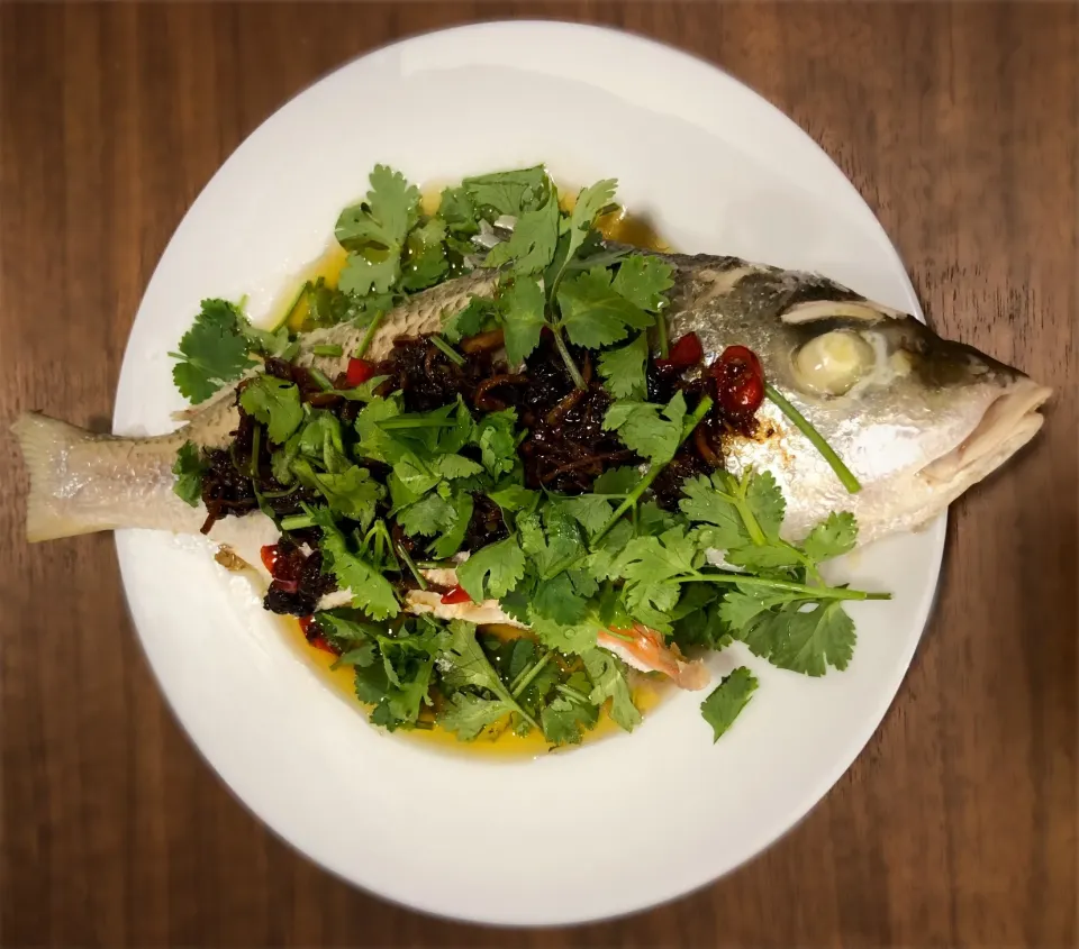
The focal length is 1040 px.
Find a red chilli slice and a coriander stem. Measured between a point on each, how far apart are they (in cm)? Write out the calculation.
Red chilli slice: at (739, 381), depth ≈ 30.9 cm
Coriander stem: at (786, 586), depth ≈ 32.3 cm
Offset in the image plane ≈ 6.5 cm
Depth offset = 32.3 - 30.9 = 1.4 cm
Distance = sqrt(offset in the image plane^2 + depth offset^2) = sqrt(6.5^2 + 1.4^2) = 6.6 cm
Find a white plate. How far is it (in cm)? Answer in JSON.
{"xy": [324, 737], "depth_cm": 39.3}
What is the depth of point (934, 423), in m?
0.300
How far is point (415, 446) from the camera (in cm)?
31.5
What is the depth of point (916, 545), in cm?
35.1
